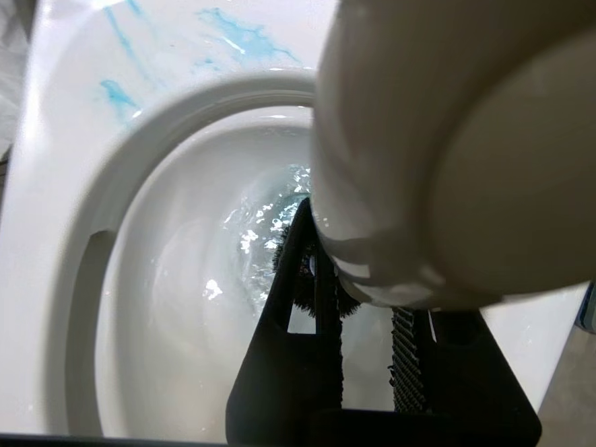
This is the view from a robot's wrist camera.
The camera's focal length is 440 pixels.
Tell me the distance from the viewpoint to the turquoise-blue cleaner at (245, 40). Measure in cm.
about 28 centimeters

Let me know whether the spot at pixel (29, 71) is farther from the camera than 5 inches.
yes

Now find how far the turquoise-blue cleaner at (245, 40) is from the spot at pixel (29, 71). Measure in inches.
about 6 inches

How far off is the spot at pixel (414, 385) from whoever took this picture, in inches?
about 3 inches

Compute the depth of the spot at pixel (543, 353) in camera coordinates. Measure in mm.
about 274 millimeters

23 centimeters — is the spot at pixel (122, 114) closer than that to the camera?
no

